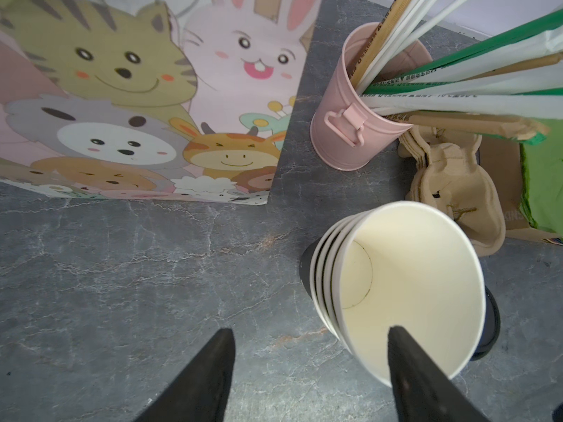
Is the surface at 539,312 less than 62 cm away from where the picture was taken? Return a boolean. True
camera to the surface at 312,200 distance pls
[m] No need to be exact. 0.29 m
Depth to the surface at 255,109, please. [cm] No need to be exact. 11 cm
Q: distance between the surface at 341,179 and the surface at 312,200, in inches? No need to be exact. 2 in
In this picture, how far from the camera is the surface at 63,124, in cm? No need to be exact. 12 cm
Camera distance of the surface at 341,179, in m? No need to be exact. 0.30 m
